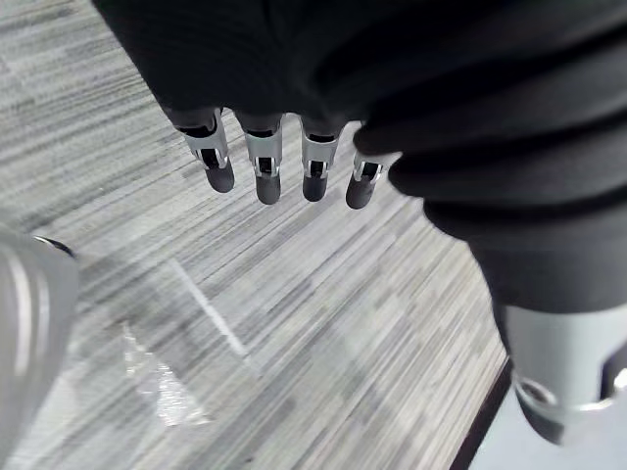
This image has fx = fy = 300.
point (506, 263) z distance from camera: 8.8 centimeters
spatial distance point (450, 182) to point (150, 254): 55.3 centimeters
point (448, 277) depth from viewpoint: 103.3 centimeters
